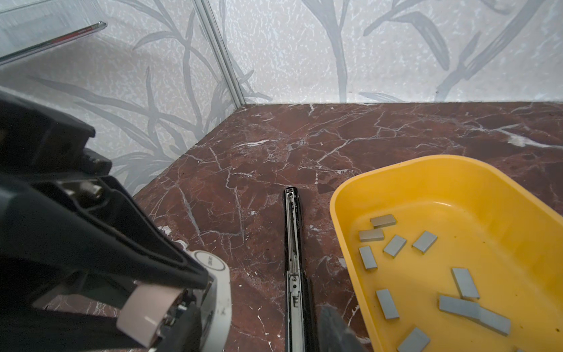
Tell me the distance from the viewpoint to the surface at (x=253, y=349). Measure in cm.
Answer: about 24.0cm
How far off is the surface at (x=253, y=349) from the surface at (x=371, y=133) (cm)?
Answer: about 39.6cm
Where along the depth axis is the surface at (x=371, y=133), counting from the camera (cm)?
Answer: about 46.6cm
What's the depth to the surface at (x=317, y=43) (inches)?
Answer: about 22.9in
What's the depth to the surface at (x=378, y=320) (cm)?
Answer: about 23.0cm
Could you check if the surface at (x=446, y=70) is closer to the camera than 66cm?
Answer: yes
